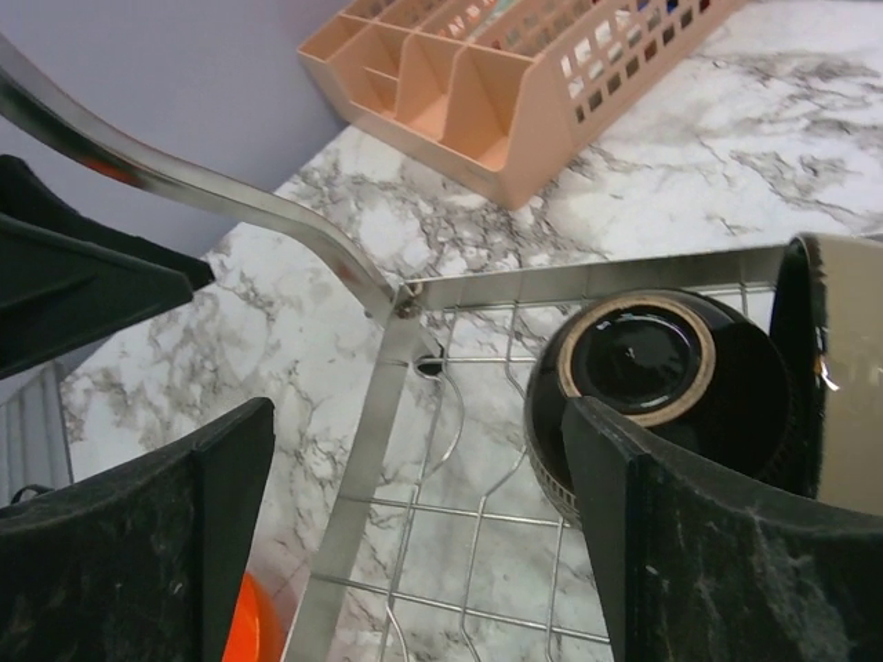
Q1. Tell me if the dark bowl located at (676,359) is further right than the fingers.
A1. yes

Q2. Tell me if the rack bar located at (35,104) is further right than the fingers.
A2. no

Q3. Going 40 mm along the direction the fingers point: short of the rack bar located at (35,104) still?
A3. yes

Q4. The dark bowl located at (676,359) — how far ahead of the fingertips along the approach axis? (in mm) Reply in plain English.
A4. Projected onto the approach axis, the distance from the fingertips to the dark bowl located at (676,359) comes to 26 mm.

